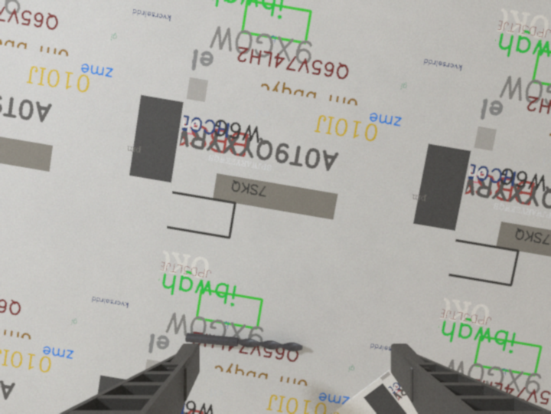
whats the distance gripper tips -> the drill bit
About 49mm

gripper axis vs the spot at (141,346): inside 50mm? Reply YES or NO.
NO

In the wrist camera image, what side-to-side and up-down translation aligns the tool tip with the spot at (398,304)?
61mm to the right, 12mm up

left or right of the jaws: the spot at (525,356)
Right

